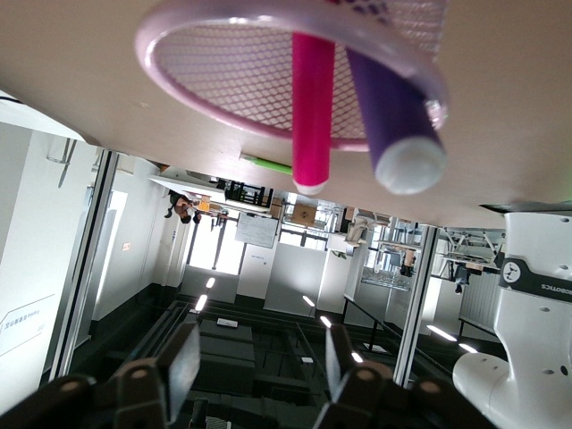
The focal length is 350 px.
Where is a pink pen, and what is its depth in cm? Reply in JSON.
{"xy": [313, 53], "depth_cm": 14.8}
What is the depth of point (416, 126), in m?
0.114
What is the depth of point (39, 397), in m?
0.102
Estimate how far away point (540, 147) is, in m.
0.329
